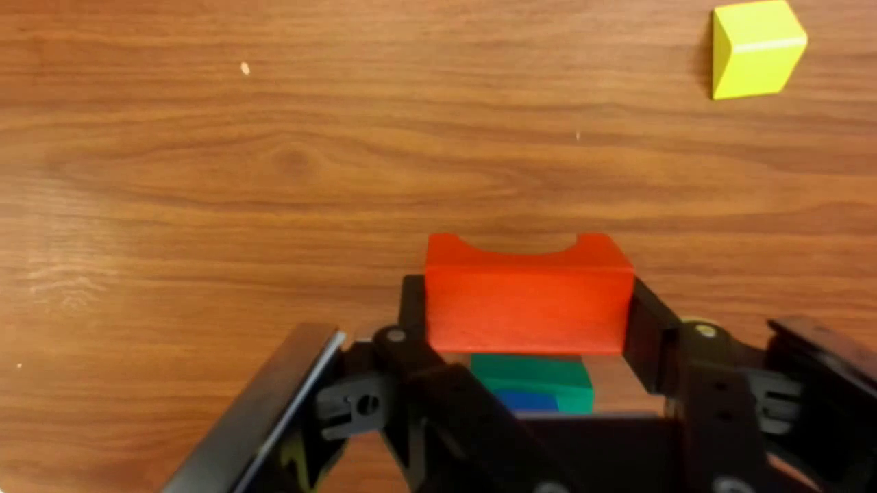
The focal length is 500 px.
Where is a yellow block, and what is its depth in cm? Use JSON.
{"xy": [759, 36], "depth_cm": 20.9}
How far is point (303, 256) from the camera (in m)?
0.27
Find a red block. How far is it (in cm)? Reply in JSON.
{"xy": [512, 303], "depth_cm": 15.1}
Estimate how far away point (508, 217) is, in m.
0.26
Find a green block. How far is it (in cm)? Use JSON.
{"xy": [507, 372], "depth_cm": 25.1}
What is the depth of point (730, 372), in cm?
10.0
